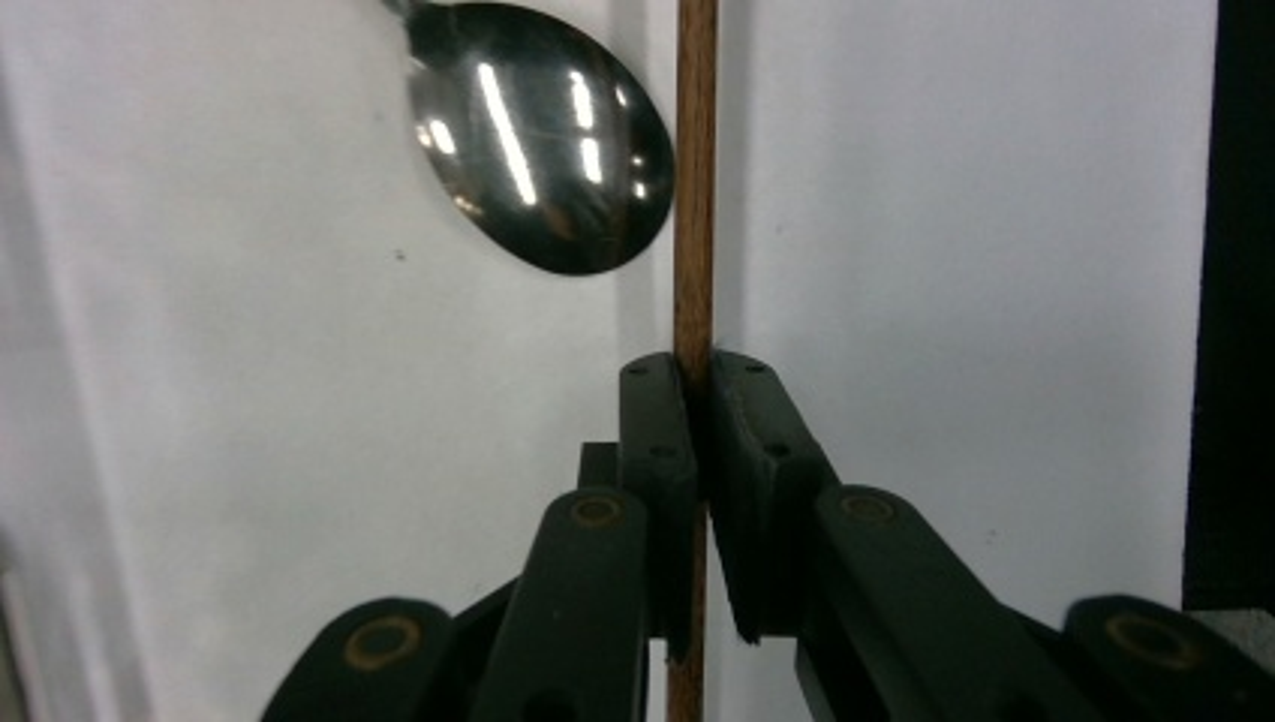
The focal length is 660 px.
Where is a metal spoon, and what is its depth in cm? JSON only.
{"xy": [542, 133], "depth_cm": 11.5}
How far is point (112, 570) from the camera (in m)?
0.136
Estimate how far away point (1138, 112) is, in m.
0.110
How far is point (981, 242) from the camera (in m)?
0.114
